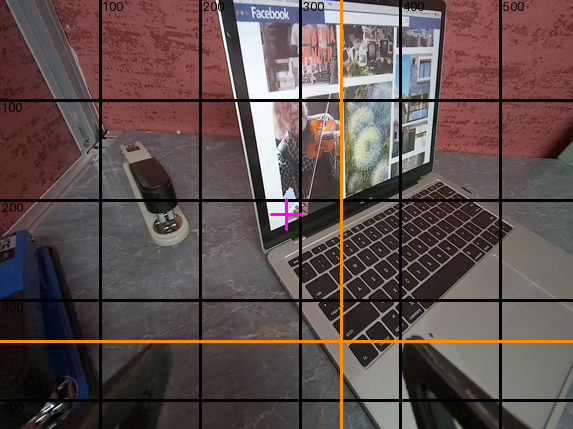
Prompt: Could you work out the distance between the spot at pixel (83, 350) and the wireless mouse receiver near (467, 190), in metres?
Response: 0.46 m

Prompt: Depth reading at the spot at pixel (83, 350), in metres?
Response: 0.17 m

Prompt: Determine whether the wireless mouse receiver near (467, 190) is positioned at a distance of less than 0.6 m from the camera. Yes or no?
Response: yes

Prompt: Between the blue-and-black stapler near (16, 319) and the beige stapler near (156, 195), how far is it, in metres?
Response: 0.11 m

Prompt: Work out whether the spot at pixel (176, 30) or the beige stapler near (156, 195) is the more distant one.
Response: the spot at pixel (176, 30)

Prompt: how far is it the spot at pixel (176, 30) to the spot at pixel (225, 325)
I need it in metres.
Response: 0.37 m

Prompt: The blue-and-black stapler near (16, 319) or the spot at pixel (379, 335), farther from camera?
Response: the spot at pixel (379, 335)

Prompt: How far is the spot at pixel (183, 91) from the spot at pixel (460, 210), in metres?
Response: 0.44 m

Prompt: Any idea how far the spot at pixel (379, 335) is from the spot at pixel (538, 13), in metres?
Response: 0.49 m

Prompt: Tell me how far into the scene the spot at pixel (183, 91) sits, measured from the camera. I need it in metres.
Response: 0.39 m

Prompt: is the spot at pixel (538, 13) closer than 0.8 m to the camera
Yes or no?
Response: yes

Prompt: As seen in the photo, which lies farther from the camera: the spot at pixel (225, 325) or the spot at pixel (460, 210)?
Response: the spot at pixel (460, 210)

